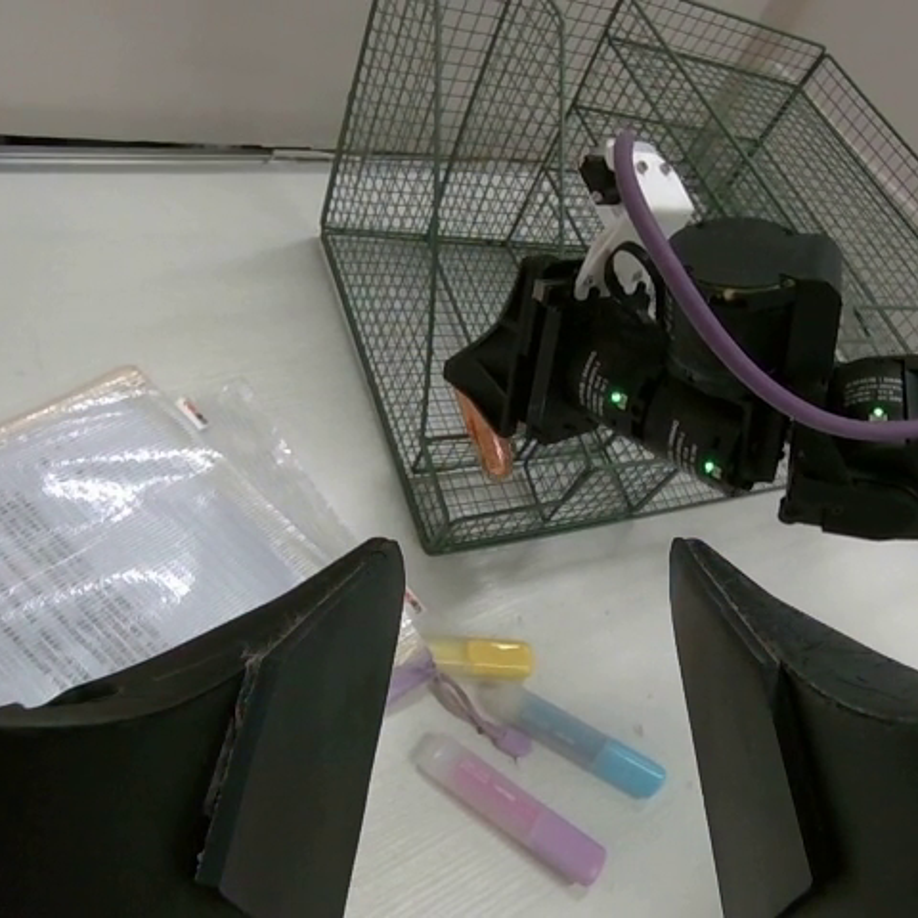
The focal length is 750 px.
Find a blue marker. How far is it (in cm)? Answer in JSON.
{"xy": [611, 760], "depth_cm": 45.4}
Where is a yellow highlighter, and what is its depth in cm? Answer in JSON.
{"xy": [479, 658], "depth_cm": 45.6}
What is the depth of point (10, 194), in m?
0.510
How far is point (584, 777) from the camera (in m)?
0.457
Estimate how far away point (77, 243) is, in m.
0.510
